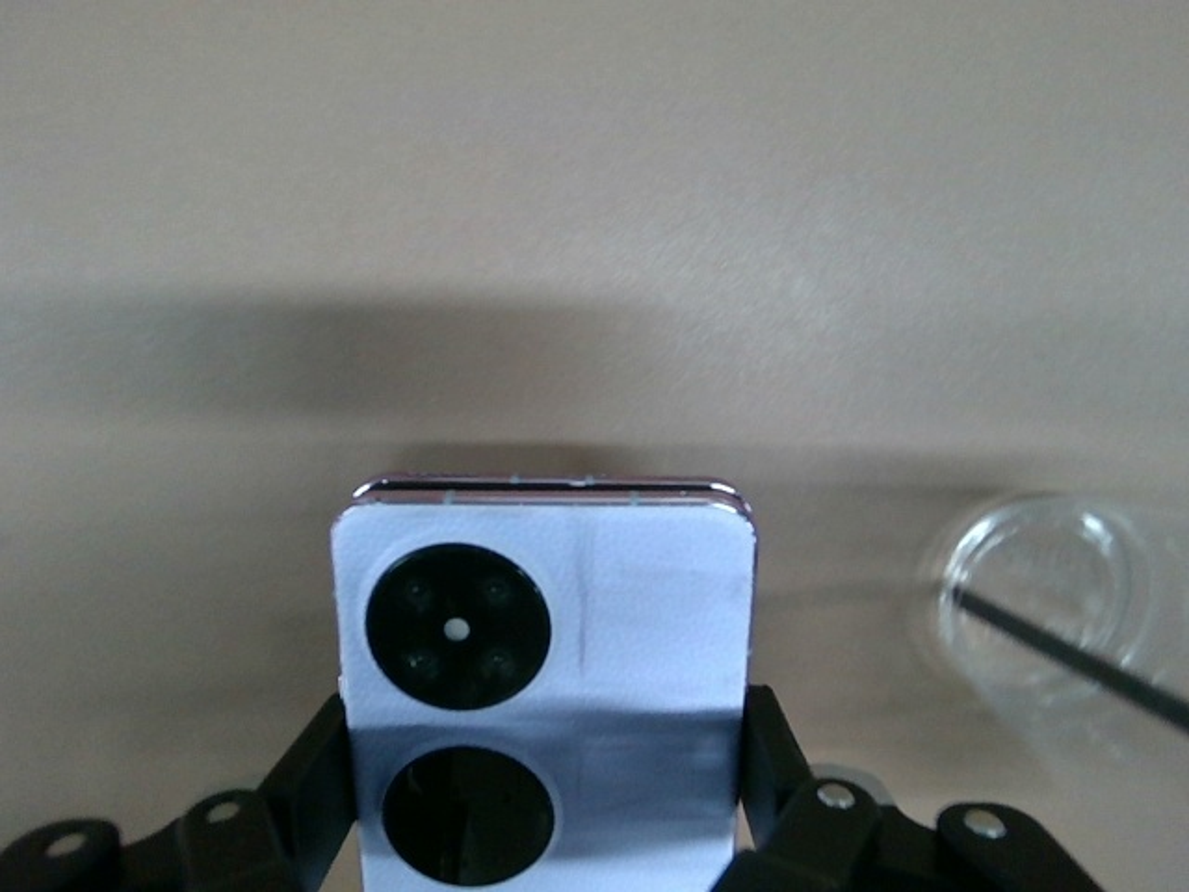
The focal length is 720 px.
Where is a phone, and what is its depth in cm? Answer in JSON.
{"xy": [543, 632], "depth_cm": 12.3}
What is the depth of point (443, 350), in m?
0.188
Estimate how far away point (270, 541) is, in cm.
19.3
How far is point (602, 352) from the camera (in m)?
0.190
